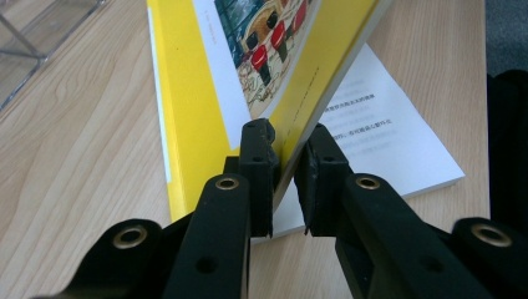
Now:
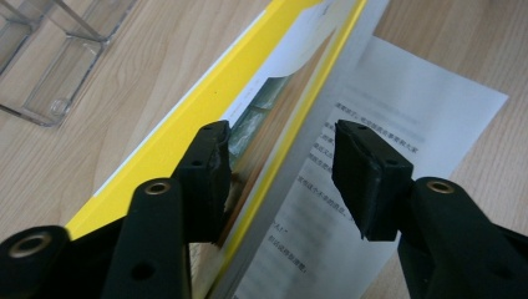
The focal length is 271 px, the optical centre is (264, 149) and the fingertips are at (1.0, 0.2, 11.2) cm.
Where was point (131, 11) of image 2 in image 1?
[74, 33]
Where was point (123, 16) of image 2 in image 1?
[66, 37]
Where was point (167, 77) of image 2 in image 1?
[115, 91]
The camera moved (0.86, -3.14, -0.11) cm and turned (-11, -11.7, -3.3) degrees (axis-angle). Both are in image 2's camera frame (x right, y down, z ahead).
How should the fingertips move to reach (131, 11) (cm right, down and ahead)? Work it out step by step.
Same point in image 1: (74, 33)
Lens distortion: small
With the camera's turn undone = (74, 33) rotated by (11, 11.7, 3.3) degrees = (140, -26)
Disparity in y = -26 − 11 = -37 px
Pixels from centre = -26 − 149 = -175 px
Depth = (focal length × move down − pixels from centre × move ahead) / disparity = (271 × (-3.14) − (-175) × (-0.11)) / (-37) = (-850.94 − 19.25) / (-37) = -870.19 / (-37) = 23.5 cm
Right of the camera = (x − centre x) × depth / focal length = (131 − 264) × 23.5 / 271 = -11.5 cm
Down from the camera = (y − centre y) × depth / focal length = (11 − 149) × 23.5 / 271 = -12.0 cm
From the fingertips = (right, down, depth) − fingertips = (-11.5, -12.0, 23.5) − (1.0, 0.2, 11.2) = (-12.5, -12.2, 12.3) cm
Between the fingers? no
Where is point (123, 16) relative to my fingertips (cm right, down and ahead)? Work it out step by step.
Same point in image 1: (66, 37)
Lens distortion: small
With the camera's turn undone = (66, 37) rotated by (11, 11.7, 3.3) degrees = (134, -22)
Disparity in y = -22 − 16 = -38 px
Pixels from centre = -22 − 149 = -171 px
Depth = (focal length × move down − pixels from centre × move ahead) / disparity = (271 × (-3.14) − (-171) × (-0.11)) / (-38) = (-850.94 − 18.81) / (-38) = -869.75 / (-38) = 22.9 cm
Right of the camera ≈ -12.0 cm
Down from the camera ≈ -11.4 cm
From the fingertips = (right, down, depth) − fingertips = (-12.0, -11.4, 22.9) − (1.0, 0.2, 11.2) = (-13.0, -11.6, 11.7) cm
Between the fingers? no
